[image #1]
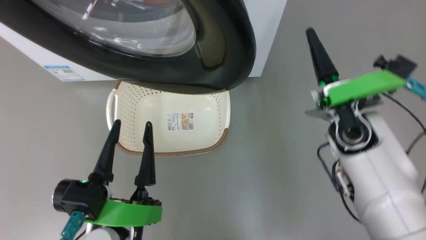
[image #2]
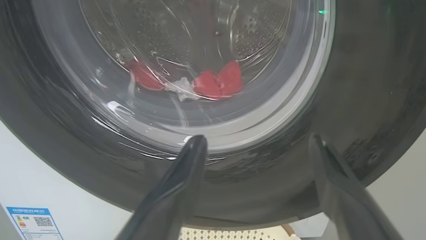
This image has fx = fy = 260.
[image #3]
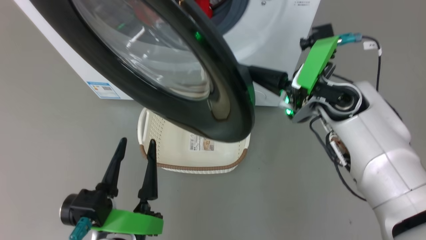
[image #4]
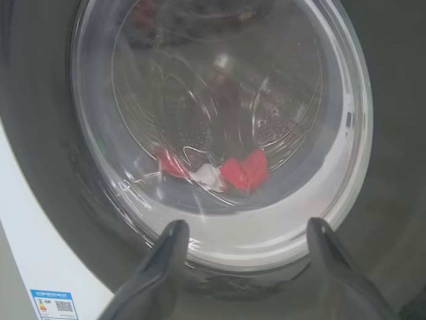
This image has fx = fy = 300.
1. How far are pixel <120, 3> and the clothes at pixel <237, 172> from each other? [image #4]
0.257 m
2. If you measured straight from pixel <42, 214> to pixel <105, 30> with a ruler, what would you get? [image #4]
0.265 m
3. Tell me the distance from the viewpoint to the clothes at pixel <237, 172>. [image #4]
0.469 m
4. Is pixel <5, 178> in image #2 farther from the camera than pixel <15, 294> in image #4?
No
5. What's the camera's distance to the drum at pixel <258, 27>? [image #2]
0.364 m
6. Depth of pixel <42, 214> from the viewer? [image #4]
0.449 m
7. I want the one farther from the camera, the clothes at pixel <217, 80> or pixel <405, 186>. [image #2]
Pixel <405, 186>
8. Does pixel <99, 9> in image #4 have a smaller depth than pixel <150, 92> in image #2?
Yes
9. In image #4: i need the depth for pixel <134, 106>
0.441 m
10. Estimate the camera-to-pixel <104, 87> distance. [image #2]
0.396 m
